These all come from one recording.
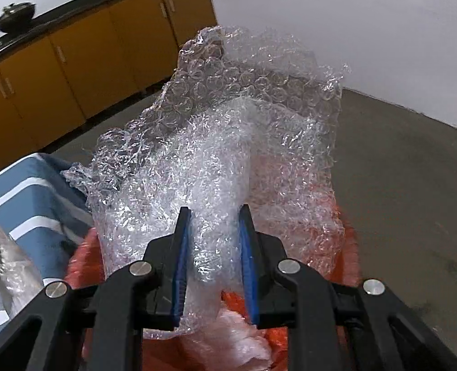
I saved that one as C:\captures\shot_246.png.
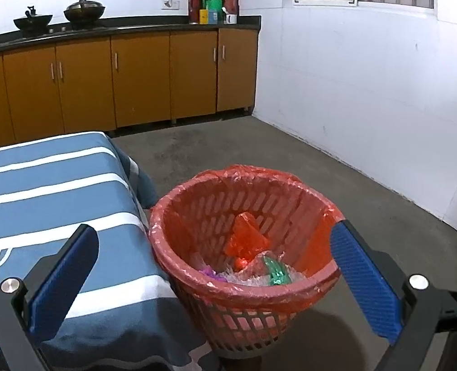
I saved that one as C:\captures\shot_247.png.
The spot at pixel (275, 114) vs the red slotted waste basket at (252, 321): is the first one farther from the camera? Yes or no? Yes.
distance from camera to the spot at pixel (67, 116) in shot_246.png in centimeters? 153.7
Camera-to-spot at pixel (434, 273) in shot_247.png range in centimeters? 85.2
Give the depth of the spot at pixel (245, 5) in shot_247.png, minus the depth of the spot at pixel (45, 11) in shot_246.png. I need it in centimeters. 57.6
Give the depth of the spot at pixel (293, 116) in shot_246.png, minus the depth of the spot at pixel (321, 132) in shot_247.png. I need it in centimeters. -163.3
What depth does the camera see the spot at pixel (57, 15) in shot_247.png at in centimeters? 160.2
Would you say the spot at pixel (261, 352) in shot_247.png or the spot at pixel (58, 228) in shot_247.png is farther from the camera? spot at pixel (261, 352) in shot_247.png
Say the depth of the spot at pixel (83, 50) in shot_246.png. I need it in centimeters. 139.6
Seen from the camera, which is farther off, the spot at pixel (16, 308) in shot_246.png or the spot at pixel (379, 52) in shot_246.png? spot at pixel (379, 52) in shot_246.png
